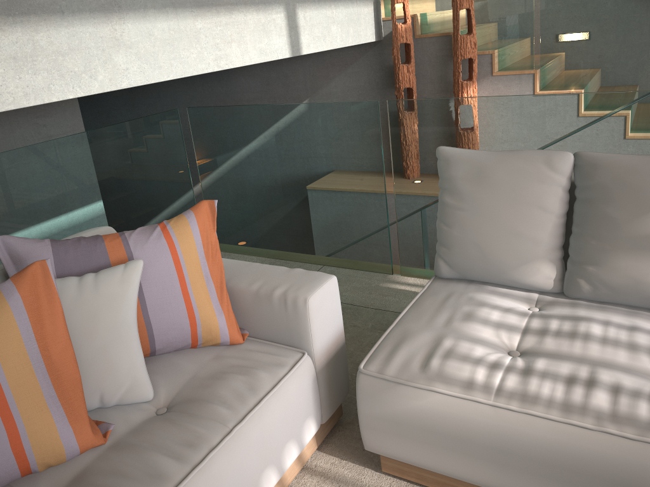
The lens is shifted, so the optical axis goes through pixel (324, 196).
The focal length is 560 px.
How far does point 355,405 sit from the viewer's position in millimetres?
2109

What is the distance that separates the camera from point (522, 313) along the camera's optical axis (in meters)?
1.87

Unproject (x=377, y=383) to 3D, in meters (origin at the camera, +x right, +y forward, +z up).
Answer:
(0.15, 1.62, -0.54)

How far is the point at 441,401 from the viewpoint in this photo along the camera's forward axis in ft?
5.00

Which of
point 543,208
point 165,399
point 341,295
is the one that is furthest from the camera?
point 341,295

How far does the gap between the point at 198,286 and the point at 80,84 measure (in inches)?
45.0

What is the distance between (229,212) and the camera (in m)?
3.63

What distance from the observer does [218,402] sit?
156cm

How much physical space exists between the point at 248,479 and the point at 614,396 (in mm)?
970

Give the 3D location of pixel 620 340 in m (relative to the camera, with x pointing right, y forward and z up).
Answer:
(0.86, 1.63, -0.42)

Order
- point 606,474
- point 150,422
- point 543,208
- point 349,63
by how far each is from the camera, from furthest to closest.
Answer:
point 349,63
point 543,208
point 150,422
point 606,474

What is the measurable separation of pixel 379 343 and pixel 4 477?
1050 millimetres

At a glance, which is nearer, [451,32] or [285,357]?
[285,357]

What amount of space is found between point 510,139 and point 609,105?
433mm

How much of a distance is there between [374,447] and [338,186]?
1.66m

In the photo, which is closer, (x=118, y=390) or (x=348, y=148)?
(x=118, y=390)

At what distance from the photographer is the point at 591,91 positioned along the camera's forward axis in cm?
428

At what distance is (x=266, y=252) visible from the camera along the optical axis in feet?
11.7

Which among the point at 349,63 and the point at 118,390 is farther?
the point at 349,63

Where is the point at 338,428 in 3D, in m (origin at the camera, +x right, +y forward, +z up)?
(0.05, 2.00, -0.83)

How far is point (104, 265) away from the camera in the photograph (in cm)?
172

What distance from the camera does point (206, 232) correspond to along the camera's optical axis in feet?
6.12

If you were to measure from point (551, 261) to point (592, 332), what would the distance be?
0.32m
